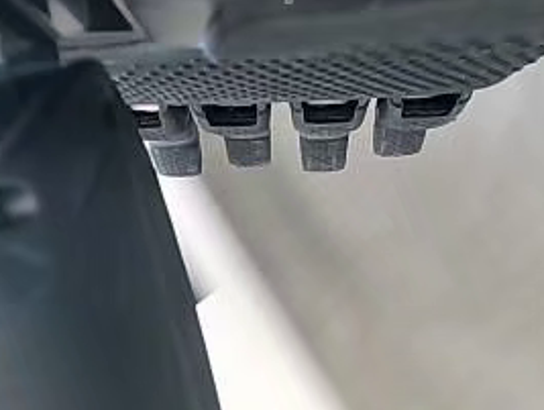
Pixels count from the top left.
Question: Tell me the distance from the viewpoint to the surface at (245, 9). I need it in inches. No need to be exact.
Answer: 2in

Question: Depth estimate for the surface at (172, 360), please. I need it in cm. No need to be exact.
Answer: 6cm

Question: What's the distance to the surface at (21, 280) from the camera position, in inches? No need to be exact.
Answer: 2in

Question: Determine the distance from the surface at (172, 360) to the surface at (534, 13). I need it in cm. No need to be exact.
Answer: 5cm

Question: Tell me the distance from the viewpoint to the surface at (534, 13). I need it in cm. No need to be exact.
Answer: 6cm

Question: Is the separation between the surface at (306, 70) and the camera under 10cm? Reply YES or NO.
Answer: YES

